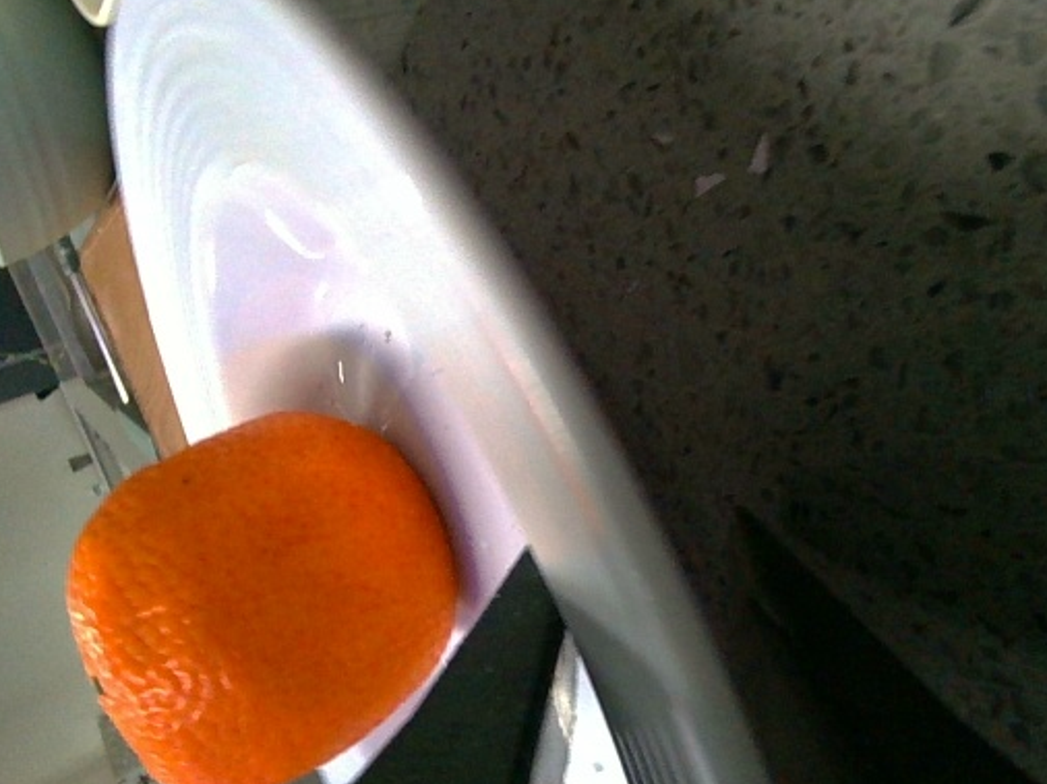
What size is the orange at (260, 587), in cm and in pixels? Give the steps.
Real size ≈ 6.0 cm
Endpoints: (194, 447), (339, 752)
Size in pixels = √((339 - 194)² + (752 - 447)²) = 338 px
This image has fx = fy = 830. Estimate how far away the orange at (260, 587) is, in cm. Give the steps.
Distance = focal length · real size / size in pixels = 830 · 6.0 / 338 = 14.7 cm
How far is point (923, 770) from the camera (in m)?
0.062
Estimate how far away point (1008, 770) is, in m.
0.063
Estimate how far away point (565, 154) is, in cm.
10.8
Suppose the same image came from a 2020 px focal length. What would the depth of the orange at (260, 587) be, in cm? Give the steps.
Distance = focal length · real size / size in pixels = 2020 · 6.0 / 338 = 35.9 cm
